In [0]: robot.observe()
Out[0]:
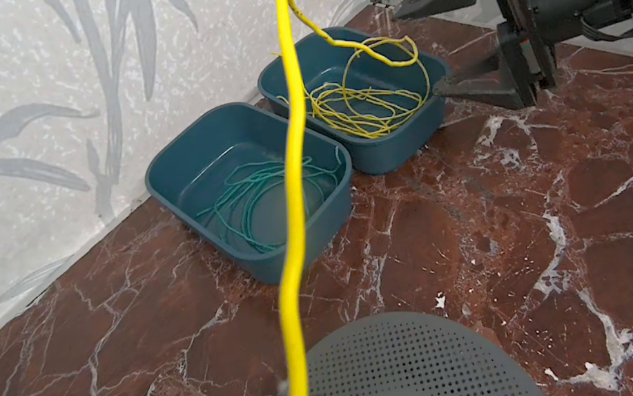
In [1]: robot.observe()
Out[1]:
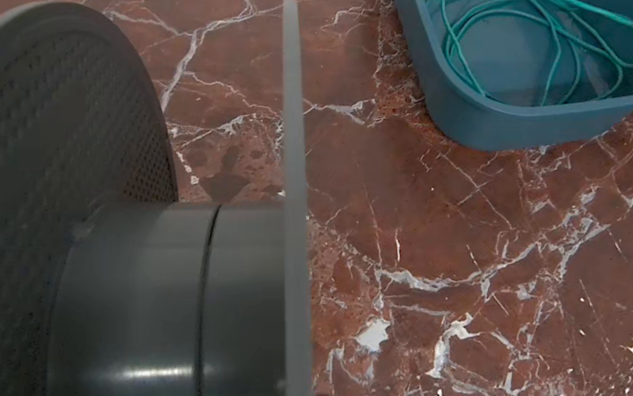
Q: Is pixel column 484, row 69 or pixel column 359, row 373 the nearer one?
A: Pixel column 359, row 373
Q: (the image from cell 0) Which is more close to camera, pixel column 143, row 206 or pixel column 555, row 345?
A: Pixel column 555, row 345
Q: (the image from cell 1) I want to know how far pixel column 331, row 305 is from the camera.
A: 28.8 cm
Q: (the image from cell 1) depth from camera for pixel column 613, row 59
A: 34.0 cm
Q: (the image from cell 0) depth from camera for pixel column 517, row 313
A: 42.3 cm
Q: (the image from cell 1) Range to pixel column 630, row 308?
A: 29.7 cm
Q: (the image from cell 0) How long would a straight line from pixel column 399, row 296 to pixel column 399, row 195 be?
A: 11.8 cm
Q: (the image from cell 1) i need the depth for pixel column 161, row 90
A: 34.1 cm
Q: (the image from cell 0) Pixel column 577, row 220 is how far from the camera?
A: 46.4 cm
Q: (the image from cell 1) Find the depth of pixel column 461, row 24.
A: 37.5 cm
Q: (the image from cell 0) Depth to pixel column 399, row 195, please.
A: 53.4 cm
